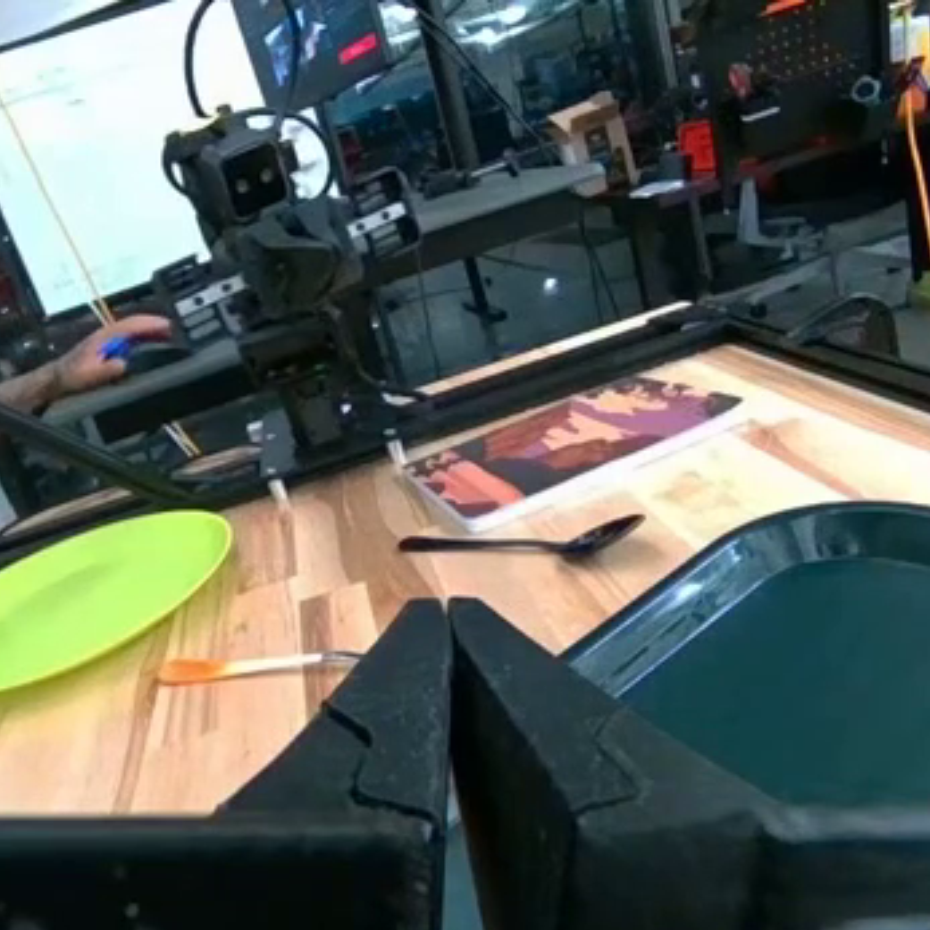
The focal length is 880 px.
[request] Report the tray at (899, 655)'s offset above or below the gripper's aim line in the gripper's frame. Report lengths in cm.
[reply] Down by 12.9 cm.
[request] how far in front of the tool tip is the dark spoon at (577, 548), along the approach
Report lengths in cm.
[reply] 36.5 cm.
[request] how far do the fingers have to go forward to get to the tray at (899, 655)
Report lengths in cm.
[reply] 20.8 cm.
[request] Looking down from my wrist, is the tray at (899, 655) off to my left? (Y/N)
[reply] N.
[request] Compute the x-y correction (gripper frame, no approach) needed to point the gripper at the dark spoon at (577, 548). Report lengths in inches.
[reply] Right by 4.3 in, then down by 6.0 in.
